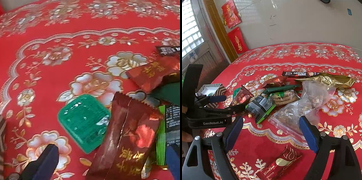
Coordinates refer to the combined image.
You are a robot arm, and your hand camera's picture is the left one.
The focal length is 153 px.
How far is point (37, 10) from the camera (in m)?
0.339
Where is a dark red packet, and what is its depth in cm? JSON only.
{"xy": [126, 145], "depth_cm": 11.3}
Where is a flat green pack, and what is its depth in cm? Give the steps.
Location: (83, 122)
Edge pixels: (70, 135), (104, 106)
Size in pixels = sqrt((104 - 70)^2 + (135 - 106)^2) = 45 px
Real size: about 4.3 cm
Depth = focal length * real size / size in pixels = 153 * 4.3 / 45 = 14.6 cm
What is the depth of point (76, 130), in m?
0.134
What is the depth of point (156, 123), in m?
0.125
